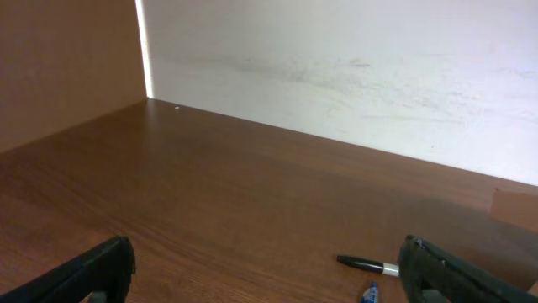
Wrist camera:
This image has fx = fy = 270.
<question>Estimate the left/right move needed to align the gripper with the marker seen at (385, 268). Round it.</question>
<answer>5 in right</answer>
<question>The marker seen at (385, 268): still ahead of the fingertips after they advance 3 in in the direction they face?</question>
<answer>yes</answer>
<question>My hand camera: how far up or down to the marker seen at (385, 268) from my aim? Round it.</question>
<answer>7 in down</answer>
